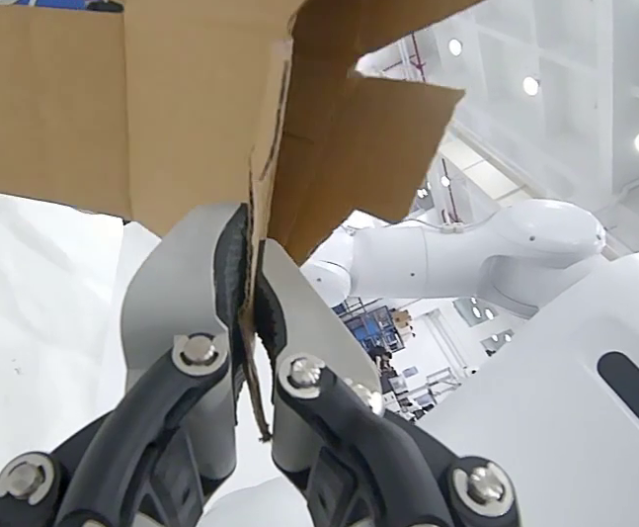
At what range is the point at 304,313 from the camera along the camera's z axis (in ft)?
0.344

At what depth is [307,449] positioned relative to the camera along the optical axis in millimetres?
87

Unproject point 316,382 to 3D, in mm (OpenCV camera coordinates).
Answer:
(-1, 21, 87)

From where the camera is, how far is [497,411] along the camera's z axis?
0.427 meters

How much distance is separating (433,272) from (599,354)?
0.237 m

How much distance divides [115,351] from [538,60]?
242.69 inches

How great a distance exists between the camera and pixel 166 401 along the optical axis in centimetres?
7.9

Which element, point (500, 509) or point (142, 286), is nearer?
point (500, 509)

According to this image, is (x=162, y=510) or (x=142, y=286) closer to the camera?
(x=162, y=510)

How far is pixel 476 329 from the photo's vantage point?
6381mm

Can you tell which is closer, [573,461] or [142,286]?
[142,286]

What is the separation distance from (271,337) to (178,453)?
33 millimetres

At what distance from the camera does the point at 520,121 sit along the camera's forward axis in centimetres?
617.9

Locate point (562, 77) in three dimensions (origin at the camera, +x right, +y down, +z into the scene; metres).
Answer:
(2.625, -2.016, 5.372)

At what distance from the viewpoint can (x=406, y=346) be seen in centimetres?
668.5

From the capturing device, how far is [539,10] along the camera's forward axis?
5.160 m

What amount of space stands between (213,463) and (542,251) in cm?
53.5
